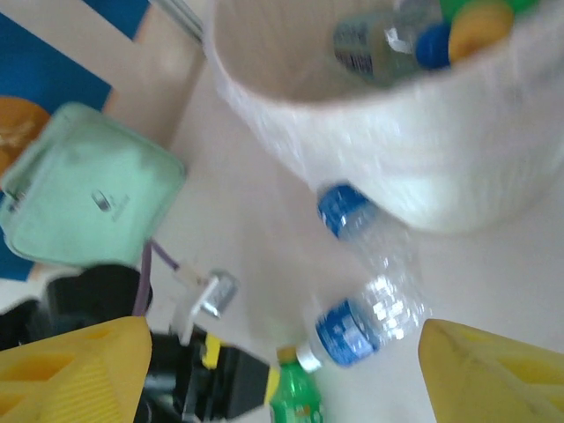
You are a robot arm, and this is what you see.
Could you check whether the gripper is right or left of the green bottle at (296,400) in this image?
left

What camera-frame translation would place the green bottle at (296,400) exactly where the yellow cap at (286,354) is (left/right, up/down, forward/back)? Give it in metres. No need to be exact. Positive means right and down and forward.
-0.01, -0.04, 0.03

